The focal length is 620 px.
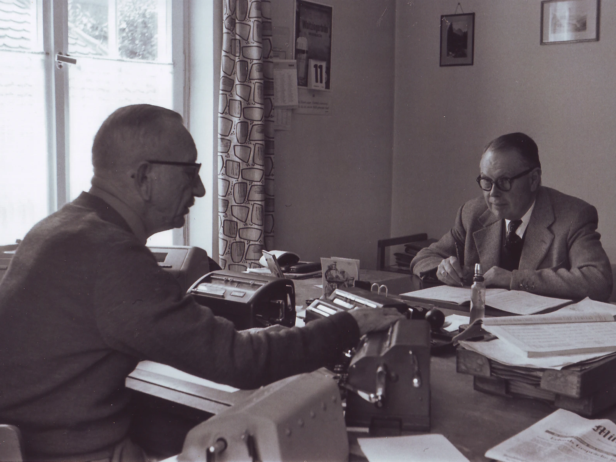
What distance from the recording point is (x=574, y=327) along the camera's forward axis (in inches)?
54.8

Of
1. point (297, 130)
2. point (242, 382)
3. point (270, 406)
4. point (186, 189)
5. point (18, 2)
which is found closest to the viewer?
point (270, 406)

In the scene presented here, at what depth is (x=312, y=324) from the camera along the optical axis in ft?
4.15

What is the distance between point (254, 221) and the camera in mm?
3348

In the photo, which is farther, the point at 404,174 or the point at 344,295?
the point at 404,174

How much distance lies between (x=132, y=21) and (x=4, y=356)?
98.8 inches

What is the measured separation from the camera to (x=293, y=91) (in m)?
3.72

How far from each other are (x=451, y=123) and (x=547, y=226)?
1.98 meters

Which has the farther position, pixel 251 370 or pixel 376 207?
pixel 376 207

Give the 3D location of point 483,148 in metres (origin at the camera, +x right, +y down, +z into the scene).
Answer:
(1.16, -0.54, 4.10)

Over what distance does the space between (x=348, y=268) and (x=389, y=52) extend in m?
2.90

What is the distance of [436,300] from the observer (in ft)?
6.70

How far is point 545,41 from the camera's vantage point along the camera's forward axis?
3801 millimetres

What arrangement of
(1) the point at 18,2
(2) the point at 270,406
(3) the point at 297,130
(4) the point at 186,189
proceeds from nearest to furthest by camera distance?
(2) the point at 270,406 < (4) the point at 186,189 < (1) the point at 18,2 < (3) the point at 297,130

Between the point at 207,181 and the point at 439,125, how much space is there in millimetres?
1753

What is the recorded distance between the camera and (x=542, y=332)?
1340 millimetres

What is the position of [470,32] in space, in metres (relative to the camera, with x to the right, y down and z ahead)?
(1.07, -1.32, 4.11)

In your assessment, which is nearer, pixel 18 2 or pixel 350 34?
pixel 18 2

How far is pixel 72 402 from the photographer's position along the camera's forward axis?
1170 mm

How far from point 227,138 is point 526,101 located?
1930 millimetres

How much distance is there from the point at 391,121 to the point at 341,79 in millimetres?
601

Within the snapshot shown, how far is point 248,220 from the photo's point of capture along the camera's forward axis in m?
3.35

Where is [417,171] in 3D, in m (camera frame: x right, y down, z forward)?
(0.79, -0.43, 4.49)
